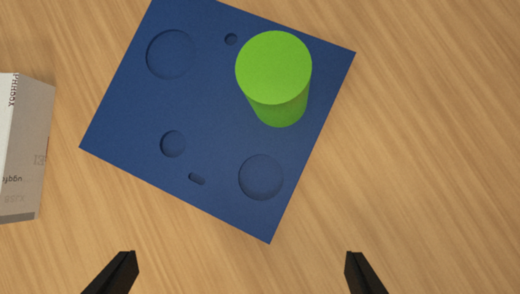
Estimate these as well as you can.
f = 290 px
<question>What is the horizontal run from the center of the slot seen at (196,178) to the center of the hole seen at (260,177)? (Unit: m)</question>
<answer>0.049</answer>
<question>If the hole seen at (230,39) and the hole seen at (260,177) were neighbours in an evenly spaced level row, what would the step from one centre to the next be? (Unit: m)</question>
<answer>0.111</answer>
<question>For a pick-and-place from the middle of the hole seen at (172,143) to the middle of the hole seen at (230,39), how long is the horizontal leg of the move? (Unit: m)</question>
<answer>0.094</answer>
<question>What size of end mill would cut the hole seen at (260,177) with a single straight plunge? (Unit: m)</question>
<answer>0.034</answer>
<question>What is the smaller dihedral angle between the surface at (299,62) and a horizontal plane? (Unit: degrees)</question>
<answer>0</answer>
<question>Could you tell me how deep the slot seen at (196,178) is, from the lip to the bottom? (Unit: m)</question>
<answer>0.004</answer>
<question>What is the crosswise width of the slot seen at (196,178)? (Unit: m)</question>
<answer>0.006</answer>
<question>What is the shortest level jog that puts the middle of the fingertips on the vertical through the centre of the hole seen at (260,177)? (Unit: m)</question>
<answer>0.037</answer>
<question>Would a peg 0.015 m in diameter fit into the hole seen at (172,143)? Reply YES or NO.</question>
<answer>YES</answer>
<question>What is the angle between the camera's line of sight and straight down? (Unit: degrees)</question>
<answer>10</answer>
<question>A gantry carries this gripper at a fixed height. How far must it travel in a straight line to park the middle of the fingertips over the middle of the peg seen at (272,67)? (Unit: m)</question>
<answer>0.095</answer>
